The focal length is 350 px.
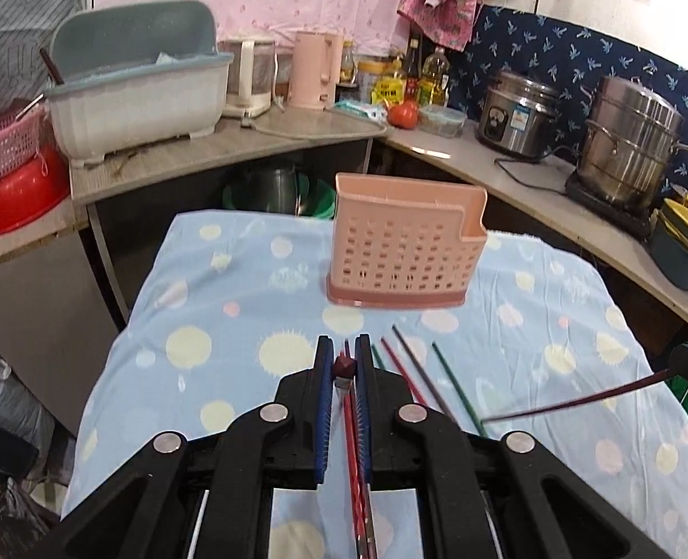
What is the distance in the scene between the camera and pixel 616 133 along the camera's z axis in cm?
61.2

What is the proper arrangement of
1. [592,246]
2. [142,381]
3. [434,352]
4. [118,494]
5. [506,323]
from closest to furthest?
[118,494] < [142,381] < [434,352] < [506,323] < [592,246]

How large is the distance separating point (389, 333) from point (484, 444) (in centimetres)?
34.1

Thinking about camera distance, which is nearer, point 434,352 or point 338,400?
point 338,400

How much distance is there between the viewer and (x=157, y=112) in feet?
1.83

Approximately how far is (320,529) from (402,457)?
234mm

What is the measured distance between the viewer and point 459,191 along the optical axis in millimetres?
410

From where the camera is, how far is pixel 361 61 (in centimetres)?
105.6

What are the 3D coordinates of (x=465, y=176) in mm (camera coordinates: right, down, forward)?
(296, -246, 783)

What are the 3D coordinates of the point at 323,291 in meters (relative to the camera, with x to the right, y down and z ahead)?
(-0.027, 0.016, 0.446)

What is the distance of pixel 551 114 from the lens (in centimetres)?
85.2

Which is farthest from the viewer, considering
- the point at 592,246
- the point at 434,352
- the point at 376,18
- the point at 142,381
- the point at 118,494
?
the point at 376,18

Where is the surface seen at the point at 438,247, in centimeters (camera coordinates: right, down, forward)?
(10.8, -3.6, 38.9)

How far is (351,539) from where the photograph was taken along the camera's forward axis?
224 millimetres

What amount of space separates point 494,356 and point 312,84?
0.89m

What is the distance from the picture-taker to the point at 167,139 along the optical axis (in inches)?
25.78

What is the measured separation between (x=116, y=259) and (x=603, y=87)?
1.40 m

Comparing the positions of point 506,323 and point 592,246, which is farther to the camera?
point 592,246

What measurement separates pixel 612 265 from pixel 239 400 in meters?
0.73

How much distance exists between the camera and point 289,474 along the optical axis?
2.48 inches

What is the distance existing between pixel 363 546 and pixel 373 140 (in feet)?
3.42

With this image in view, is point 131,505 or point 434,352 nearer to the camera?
point 131,505

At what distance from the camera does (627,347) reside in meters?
0.40
